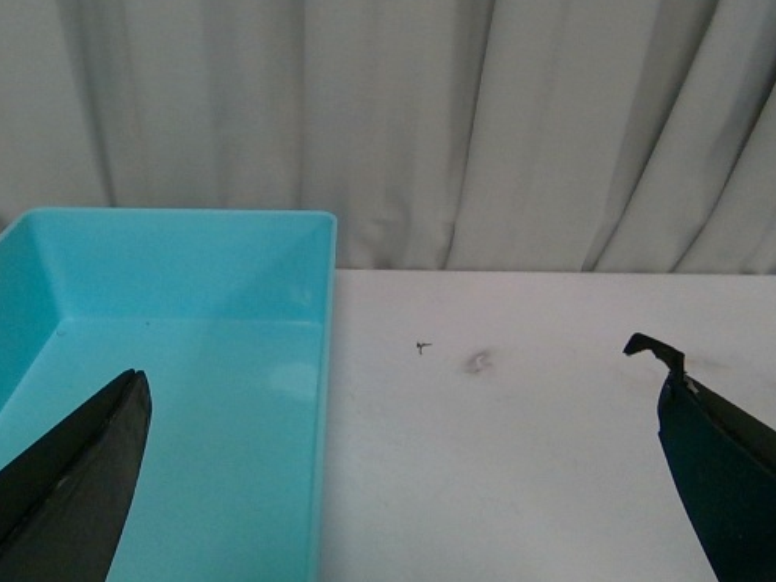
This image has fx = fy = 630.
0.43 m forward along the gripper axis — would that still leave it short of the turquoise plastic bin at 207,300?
No
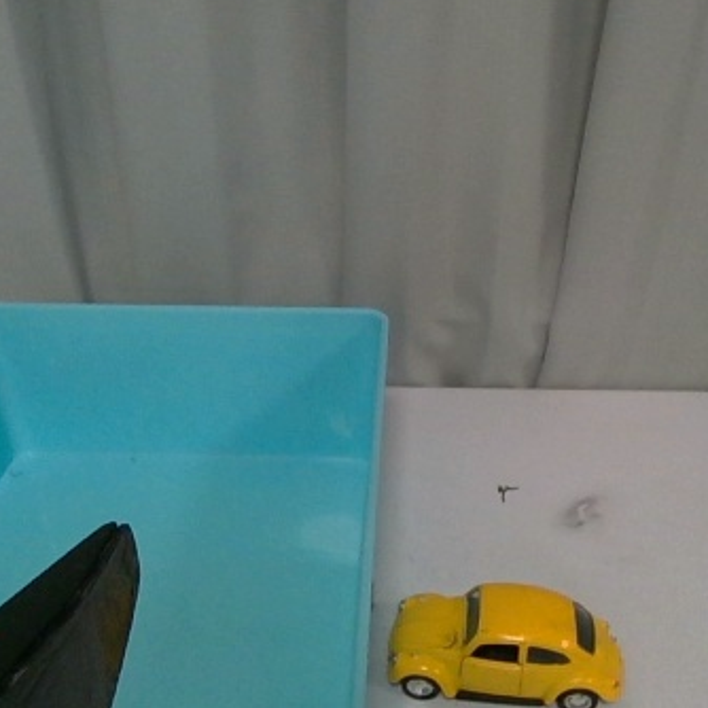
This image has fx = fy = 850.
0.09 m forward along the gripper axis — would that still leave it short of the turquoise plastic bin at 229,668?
Yes
